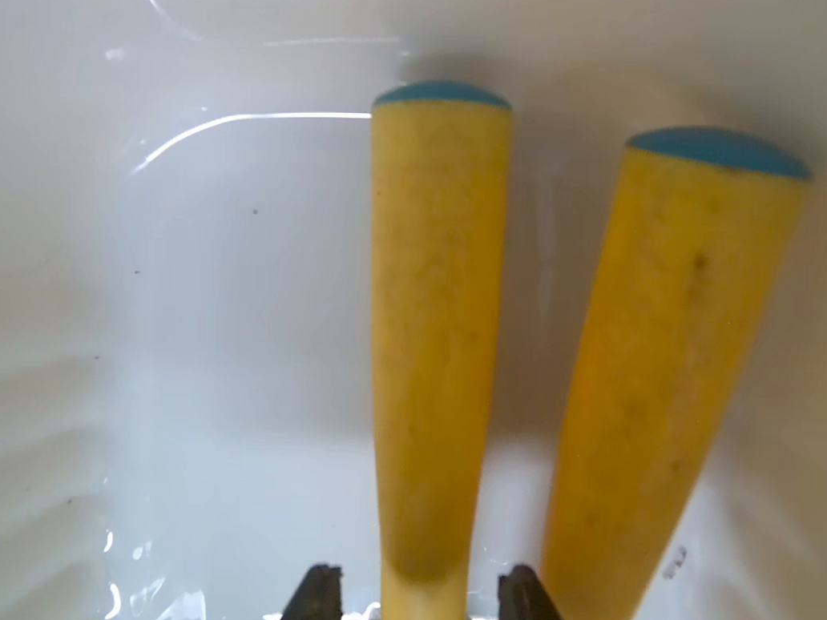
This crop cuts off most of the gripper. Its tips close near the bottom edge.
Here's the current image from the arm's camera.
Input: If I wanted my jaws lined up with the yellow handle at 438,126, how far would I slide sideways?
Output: Right: 0.5 centimetres.
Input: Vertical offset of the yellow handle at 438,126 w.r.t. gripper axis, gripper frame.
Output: Up: 7.1 centimetres.
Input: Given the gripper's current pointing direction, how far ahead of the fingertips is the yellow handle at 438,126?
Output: 2.1 centimetres.
